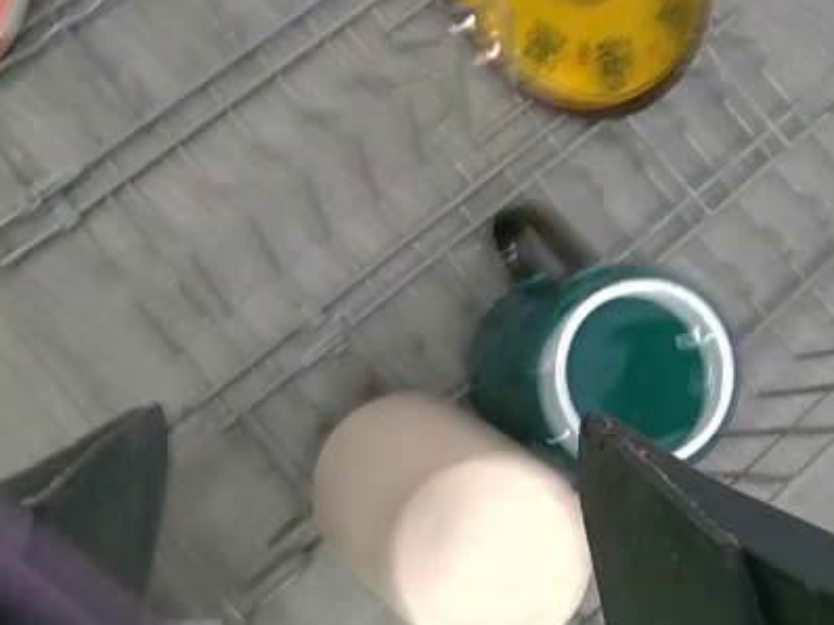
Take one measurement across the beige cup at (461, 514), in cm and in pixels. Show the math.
Physical size ~ 6.1 cm
Endpoints: (377, 599), (524, 452)
Size in the image = sqrt((524 - 377)**2 + (599 - 452)**2) = 208 px
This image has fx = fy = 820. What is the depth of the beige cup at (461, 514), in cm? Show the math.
Distance from the camera = focal length * physical size / size in the image = 820 * 6.1 / 208 = 24.0 cm
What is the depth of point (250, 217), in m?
0.379
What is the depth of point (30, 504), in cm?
9.6
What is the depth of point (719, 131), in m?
0.414
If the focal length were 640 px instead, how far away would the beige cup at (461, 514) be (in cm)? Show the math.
Distance from the camera = focal length * physical size / size in the image = 640 * 6.1 / 208 = 18.8 cm
